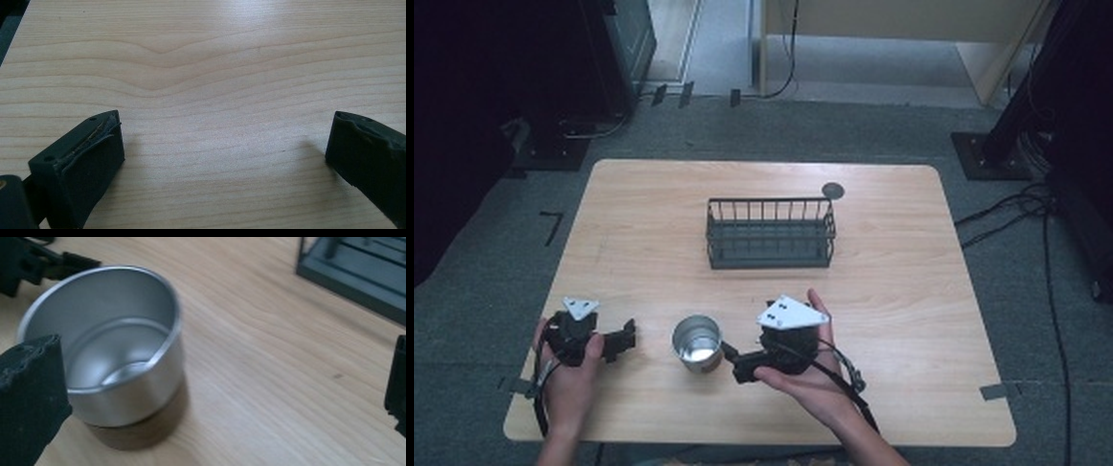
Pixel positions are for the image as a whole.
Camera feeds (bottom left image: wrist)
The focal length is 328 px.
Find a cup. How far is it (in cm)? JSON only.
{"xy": [105, 347], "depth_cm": 20.8}
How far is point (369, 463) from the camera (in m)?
0.179
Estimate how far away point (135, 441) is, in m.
0.194
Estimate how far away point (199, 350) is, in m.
0.240
